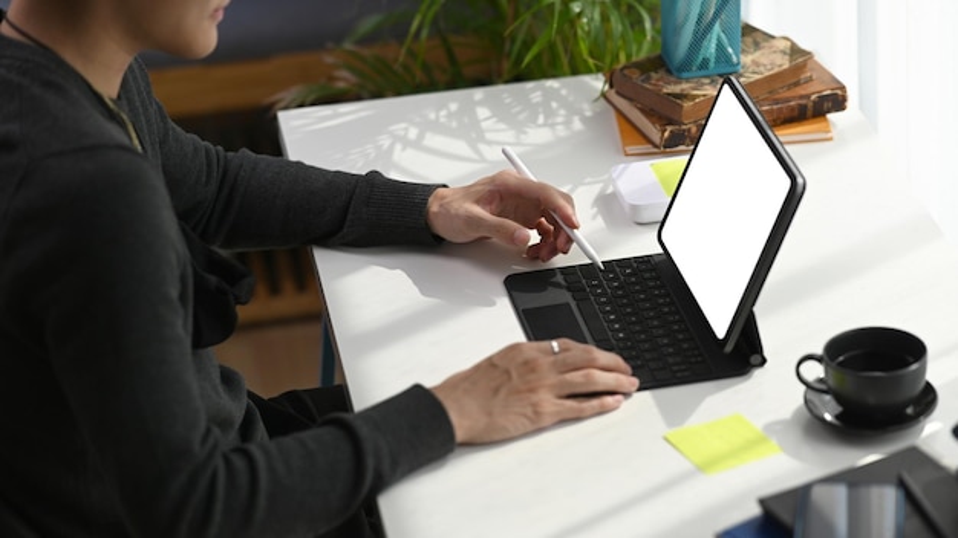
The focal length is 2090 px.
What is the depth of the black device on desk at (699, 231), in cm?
201.8
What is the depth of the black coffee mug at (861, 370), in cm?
183.6
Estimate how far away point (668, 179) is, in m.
2.342
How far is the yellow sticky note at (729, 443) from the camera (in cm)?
183.9
